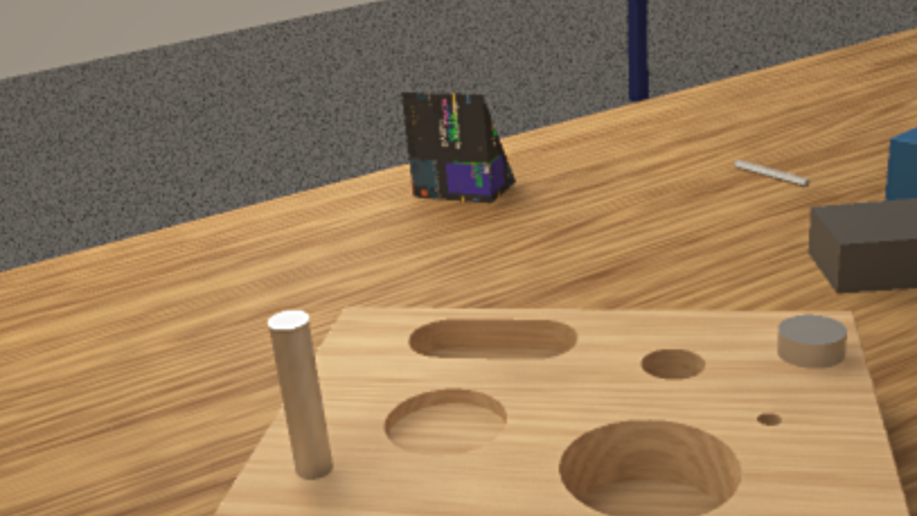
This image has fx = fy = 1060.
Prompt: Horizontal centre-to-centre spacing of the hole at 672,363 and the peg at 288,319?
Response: 0.126 m

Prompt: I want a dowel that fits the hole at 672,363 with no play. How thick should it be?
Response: 0.021 m

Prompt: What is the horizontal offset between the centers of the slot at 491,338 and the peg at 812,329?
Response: 0.108 m

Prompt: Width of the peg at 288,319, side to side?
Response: 0.012 m

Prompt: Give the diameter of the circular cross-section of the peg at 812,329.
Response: 0.021 m

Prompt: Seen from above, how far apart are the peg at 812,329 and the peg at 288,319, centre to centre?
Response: 0.168 m

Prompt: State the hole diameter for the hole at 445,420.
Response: 0.040 m

